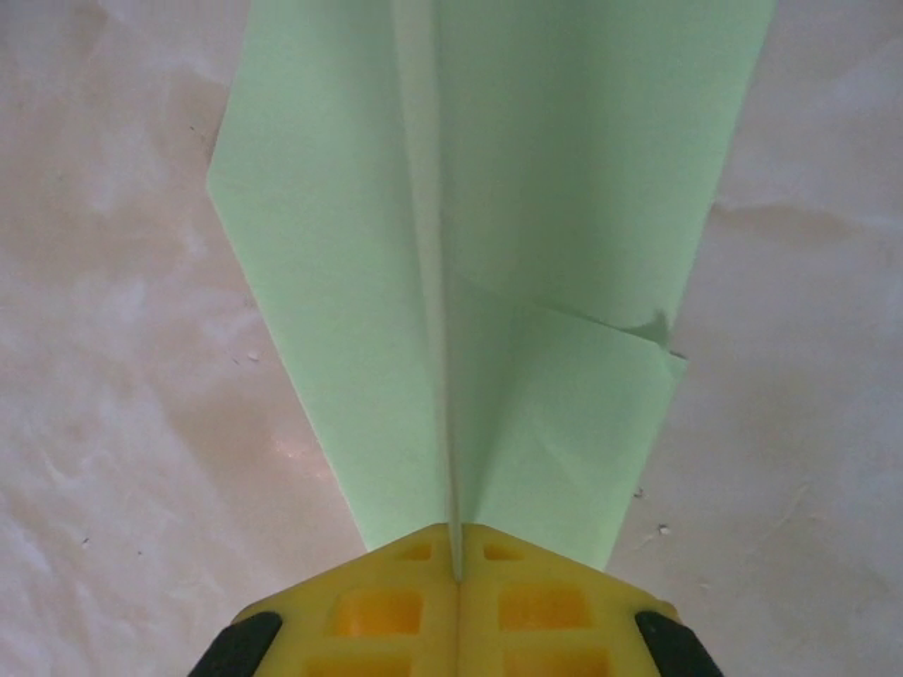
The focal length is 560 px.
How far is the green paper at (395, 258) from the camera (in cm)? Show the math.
True span ≈ 8.9 cm
Opposite edges: (232, 244), (685, 283)
Span in pixels = √((685 - 232)² + (283 - 244)²) = 455 px
Depth = focal length × true span / span in pixels = 560 × 8.9 / 455 = 11.0 cm
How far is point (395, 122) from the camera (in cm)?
10.4
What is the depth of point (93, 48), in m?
0.126
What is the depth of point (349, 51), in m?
0.107
